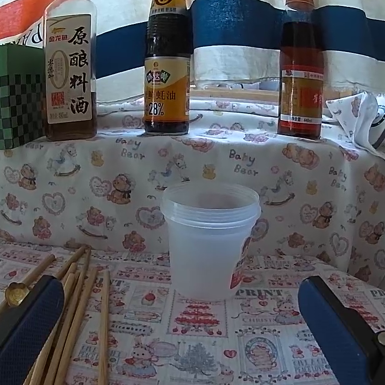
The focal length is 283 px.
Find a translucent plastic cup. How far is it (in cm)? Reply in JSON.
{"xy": [210, 241], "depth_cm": 24.5}
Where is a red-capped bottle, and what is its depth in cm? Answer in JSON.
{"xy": [300, 56], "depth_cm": 31.8}
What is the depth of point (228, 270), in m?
0.264
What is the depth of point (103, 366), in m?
0.182
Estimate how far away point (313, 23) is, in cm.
30.0
